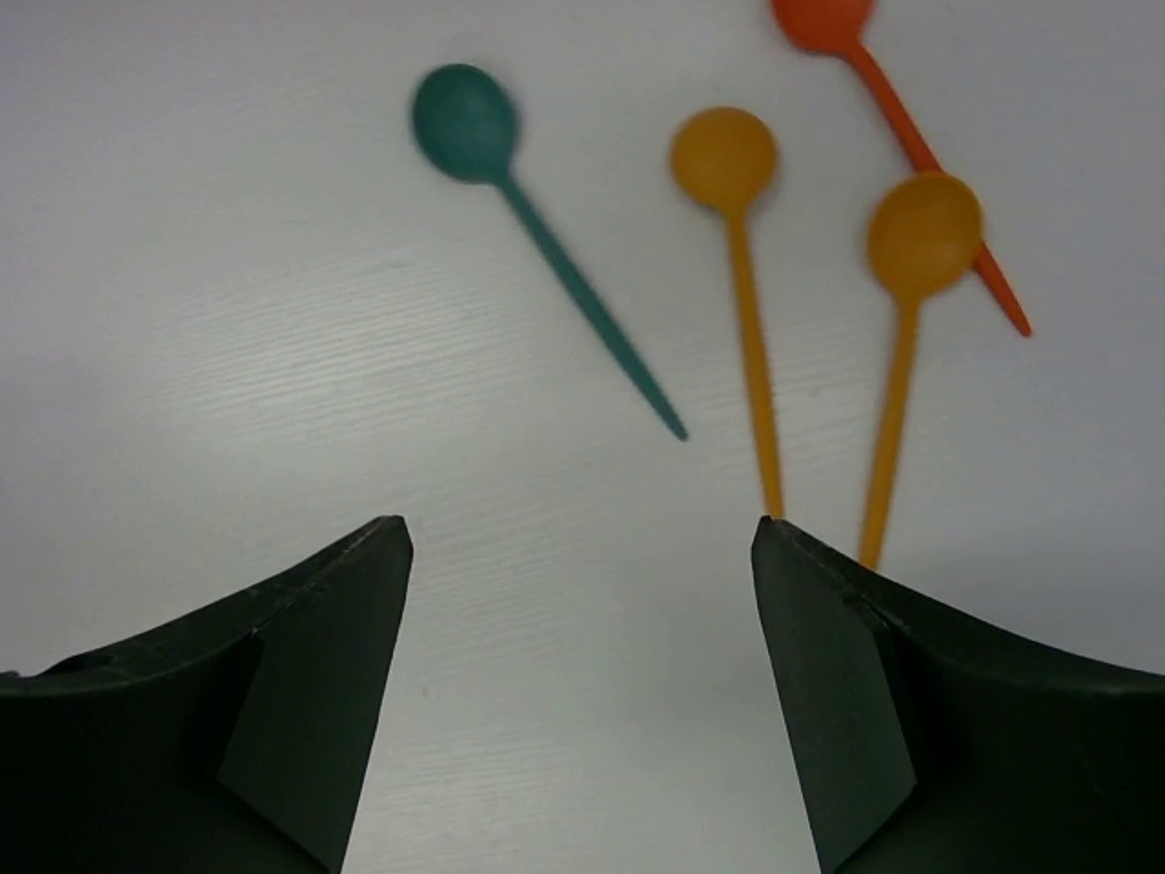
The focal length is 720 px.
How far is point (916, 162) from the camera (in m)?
0.268
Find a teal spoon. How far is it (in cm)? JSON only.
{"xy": [463, 113], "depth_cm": 27.8}
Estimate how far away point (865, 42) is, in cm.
27.2
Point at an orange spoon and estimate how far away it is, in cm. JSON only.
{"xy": [810, 35], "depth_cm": 26.9}
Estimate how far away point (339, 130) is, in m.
0.295
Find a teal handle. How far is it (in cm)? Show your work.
Position in the image: (585, 295)
Edge pixels: (502, 181), (685, 437)
Size in pixels = √((685 - 502)² + (437 - 181)²) = 315 px
Real size ≈ 12.5 cm
Depth = focal length · real size / size in pixels = 720 · 12.5 / 315 = 28.6 cm
